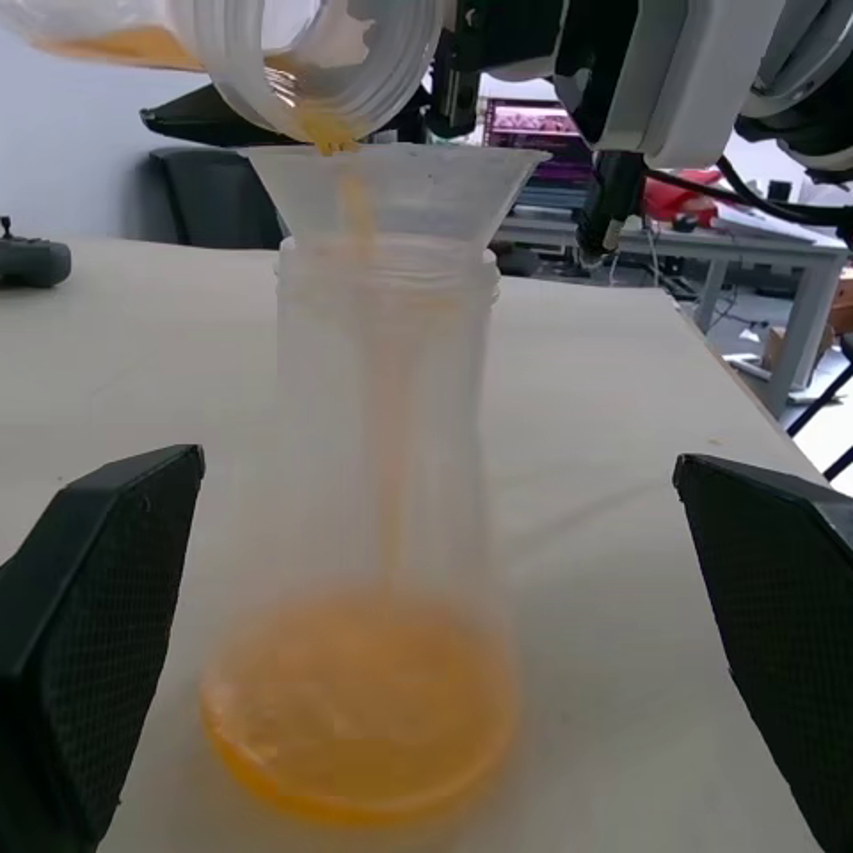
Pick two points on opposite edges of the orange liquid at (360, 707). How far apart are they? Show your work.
Real size ≈ 9.0 cm
Endpoints: (203, 717), (513, 698)
Size in the image = √((513 − 203)² + (717 − 698)²) = 311 px
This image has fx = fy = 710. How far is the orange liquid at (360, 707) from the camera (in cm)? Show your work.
Depth = focal length × real size / size in the image = 710 × 9.0 / 311 = 20.5 cm
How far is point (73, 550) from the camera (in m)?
0.065
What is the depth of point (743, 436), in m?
0.409
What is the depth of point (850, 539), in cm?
6.7
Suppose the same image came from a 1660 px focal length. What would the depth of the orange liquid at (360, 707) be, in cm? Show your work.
Depth = focal length × real size / size in the image = 1660 × 9.0 / 311 = 48.0 cm
